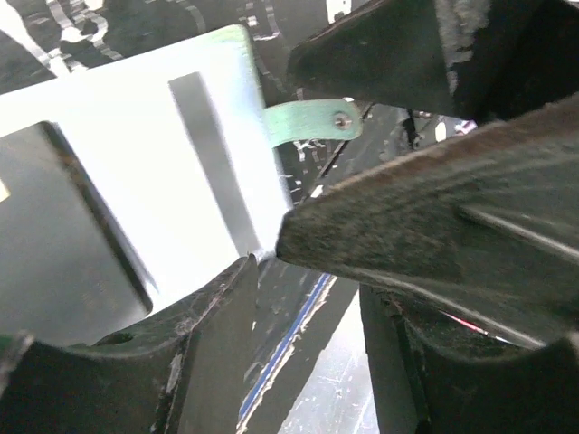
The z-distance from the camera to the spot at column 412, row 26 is 131 mm.
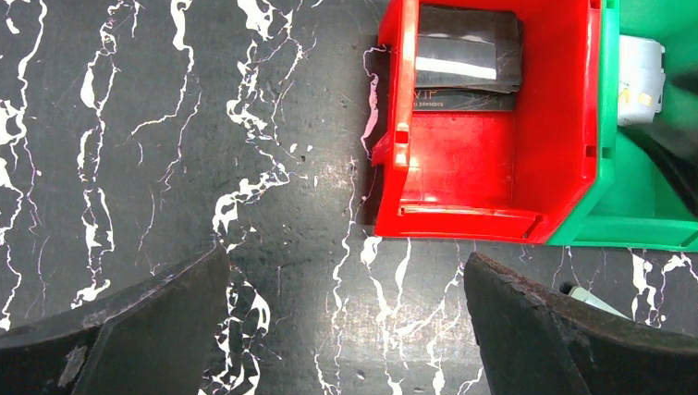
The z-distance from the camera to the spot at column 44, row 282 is 266 mm.
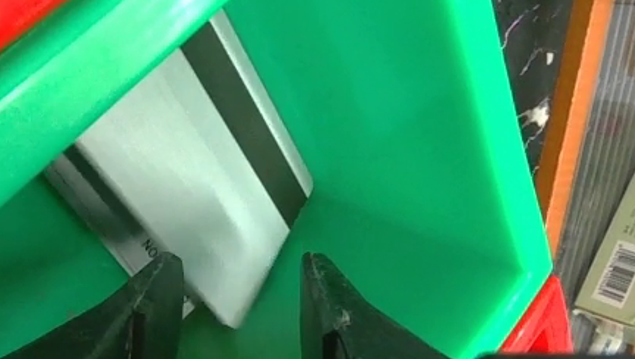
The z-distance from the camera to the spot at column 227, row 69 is 158 mm.
